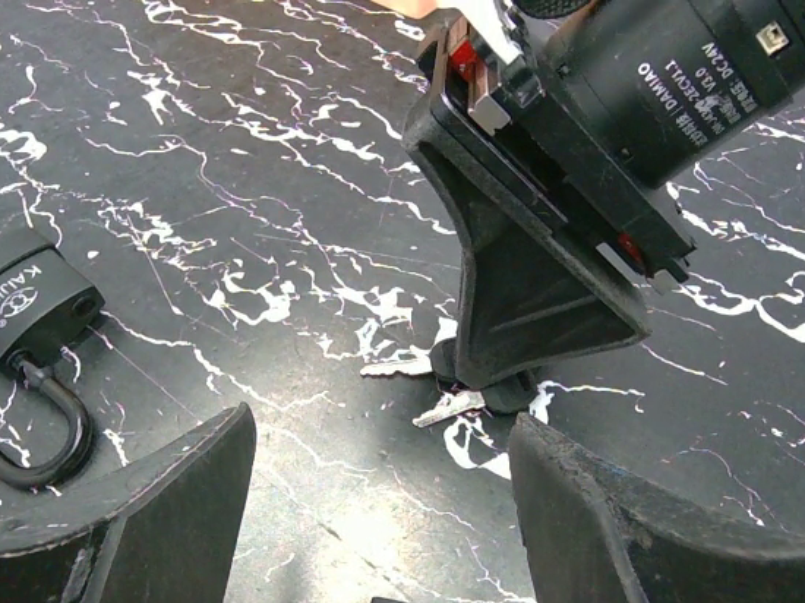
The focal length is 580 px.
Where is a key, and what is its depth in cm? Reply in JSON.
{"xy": [451, 406], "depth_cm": 24.6}
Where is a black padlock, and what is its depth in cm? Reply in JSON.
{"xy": [16, 303], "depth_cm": 23.9}
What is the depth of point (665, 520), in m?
0.079
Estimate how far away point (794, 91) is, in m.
0.146
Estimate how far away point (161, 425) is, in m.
0.240
